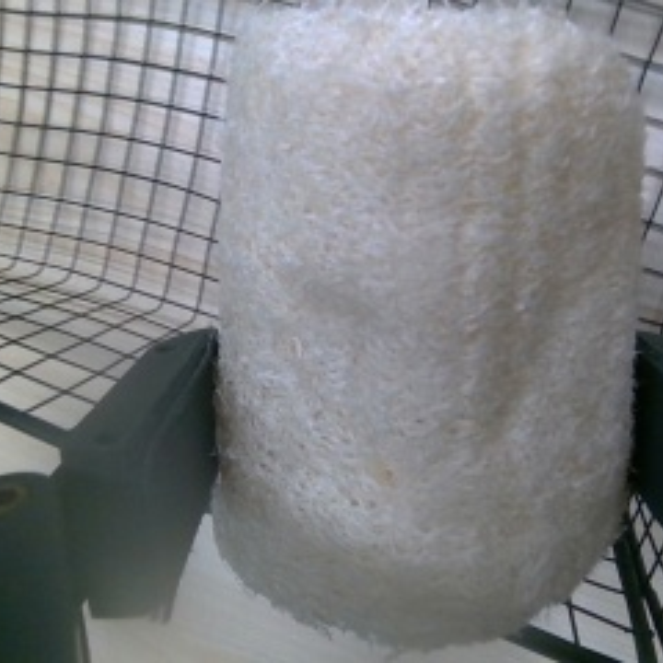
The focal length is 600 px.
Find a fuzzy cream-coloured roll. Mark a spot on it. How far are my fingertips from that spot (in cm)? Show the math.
Where the fingertips would meet: pixel (411, 366), depth ≈ 11.2 cm
Fuzzy cream-coloured roll: pixel (432, 227), depth ≈ 6.7 cm
Ahead = object depth - fingertip depth = 6.7 - 11.2 = -4.5 cm
Right of the fingertips ≈ -0.1 cm
Down from the fingertips ≈ -1.8 cm
Distance = √(ahead² + right² + down²) = √((-4.5)² + (-0.1)² + (-1.8)²) = 4.8 cm
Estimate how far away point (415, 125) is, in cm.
6.4
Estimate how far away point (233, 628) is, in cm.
23.1
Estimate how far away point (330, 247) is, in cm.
6.9
